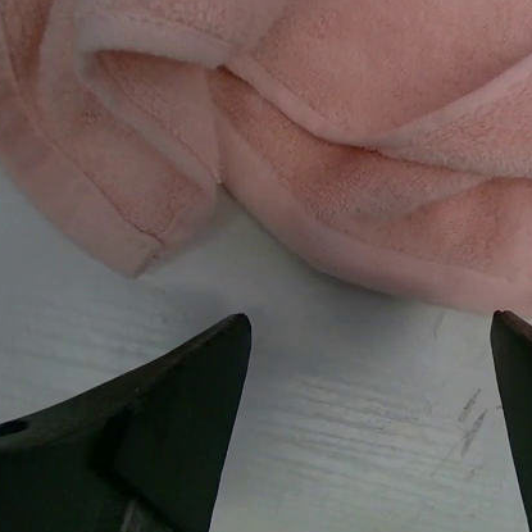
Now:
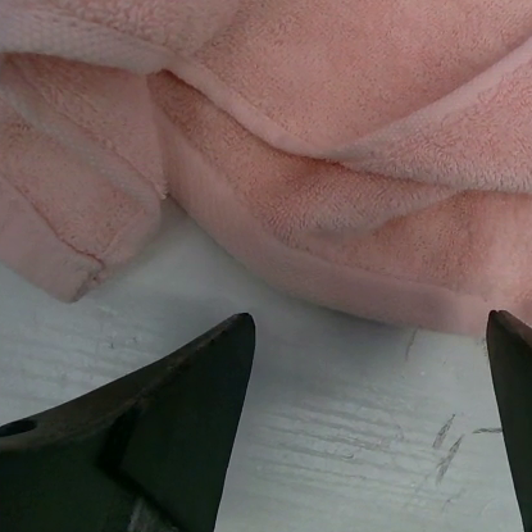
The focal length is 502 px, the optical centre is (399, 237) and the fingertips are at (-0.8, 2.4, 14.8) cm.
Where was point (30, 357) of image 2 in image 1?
[92, 328]
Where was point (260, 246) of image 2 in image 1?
[303, 228]
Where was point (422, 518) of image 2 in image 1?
[447, 487]
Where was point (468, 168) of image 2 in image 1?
[499, 156]
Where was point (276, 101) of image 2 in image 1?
[318, 93]
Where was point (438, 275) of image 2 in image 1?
[467, 258]
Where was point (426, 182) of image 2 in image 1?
[458, 169]
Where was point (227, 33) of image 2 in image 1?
[274, 29]
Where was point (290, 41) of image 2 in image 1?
[331, 36]
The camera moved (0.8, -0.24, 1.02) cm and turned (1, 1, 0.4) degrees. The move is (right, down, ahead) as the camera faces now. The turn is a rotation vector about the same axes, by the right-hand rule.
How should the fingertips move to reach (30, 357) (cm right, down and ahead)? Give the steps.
In image 1: (92, 328)
Lens distortion: small
Without the rotation = (92, 328) rotated by (-1, -1, -0.4) degrees = (79, 340)
Shift in x = 79 - 30 = 49 px
Pixels from centre = 79 - 399 = -320 px
Depth = (focal length * move right - pixels from centre * move ahead) / shift = (502 * 0.8 - (-320) * 1.02) / 49 = (401.6 - (-326.4)) / 49 = 728 / 49 = 14.9 cm
Right of the camera ~ -11.1 cm
Down from the camera ~ 3.6 cm
From the fingertips = (right, down, depth) - fingertips = (-11.1, 3.6, 14.9) - (-0.8, 2.4, 14.8) = (-10.3, 1.2, 0.1) cm
Between the fingers? no
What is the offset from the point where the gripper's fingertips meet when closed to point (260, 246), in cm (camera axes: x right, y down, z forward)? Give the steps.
In image 1: (303, 228)
Lens distortion: small
Without the rotation = (303, 228) rotated by (-1, -1, -0.4) degrees = (294, 237)
Shift in x = 294 - 260 = 34 px
Pixels from centre = 294 - 399 = -105 px
Depth = (focal length * move right - pixels from centre * move ahead) / shift = (502 * 0.8 - (-105) * 1.02) / 34 = (401.6 - (-107.1)) / 34 = 508.7 / 34 = 15.0 cm
Right of the camera = (x - centre x) * depth / focal length = (260 - 399) * 15.0 / 502 = -4.2 cm
Down from the camera = (y - centre y) * depth / focal length = (246 - 237) * 15.0 / 502 = 0.3 cm
From the fingertips = (right, down, depth) - fingertips = (-4.2, 0.3, 15.0) - (-0.8, 2.4, 14.8) = (-3.4, -2.1, 0.2) cm
Between the fingers? no
